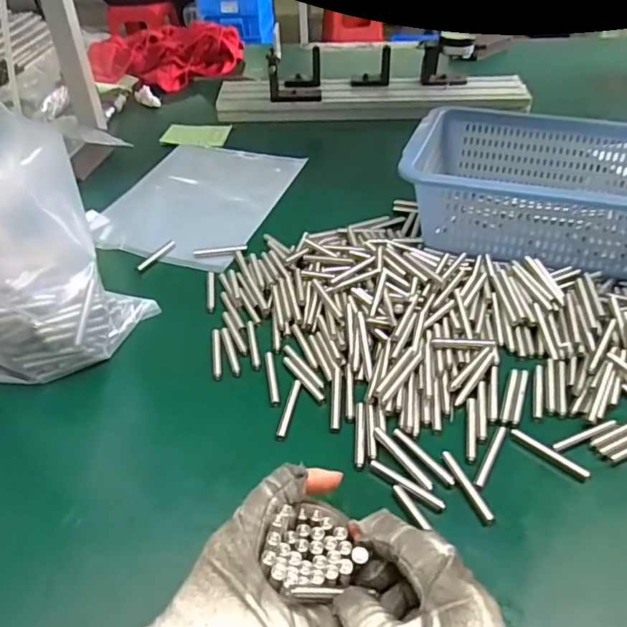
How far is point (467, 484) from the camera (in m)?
0.389
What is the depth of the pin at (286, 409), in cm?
44.8
